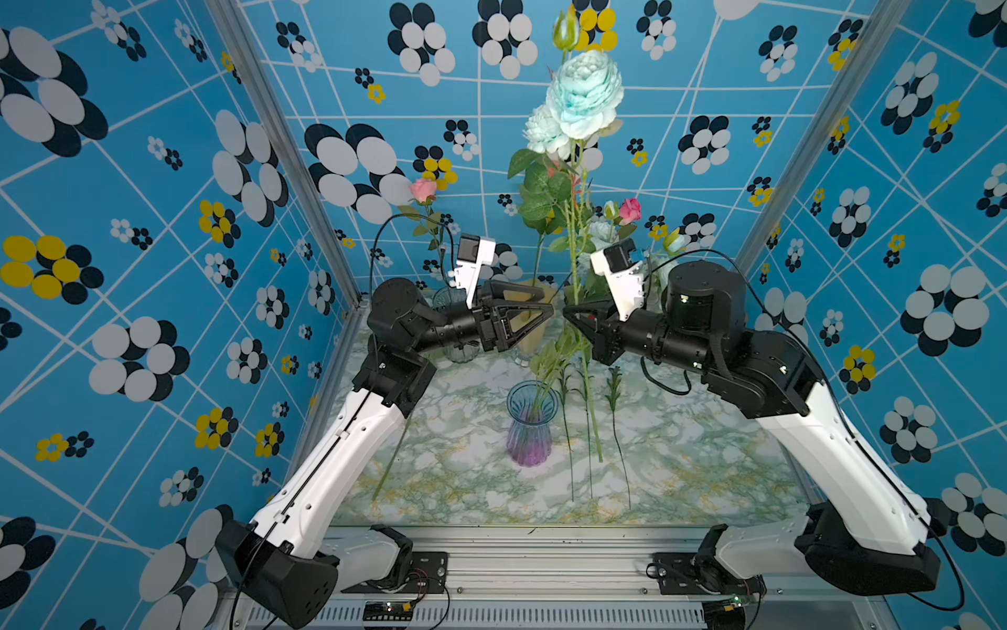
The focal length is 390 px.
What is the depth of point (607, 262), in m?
0.463
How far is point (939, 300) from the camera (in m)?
0.629
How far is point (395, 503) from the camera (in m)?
0.840
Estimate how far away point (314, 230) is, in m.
1.030
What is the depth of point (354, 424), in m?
0.453
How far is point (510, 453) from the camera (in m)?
0.876
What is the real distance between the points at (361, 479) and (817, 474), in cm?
83.5
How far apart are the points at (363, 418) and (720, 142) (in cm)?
96.1
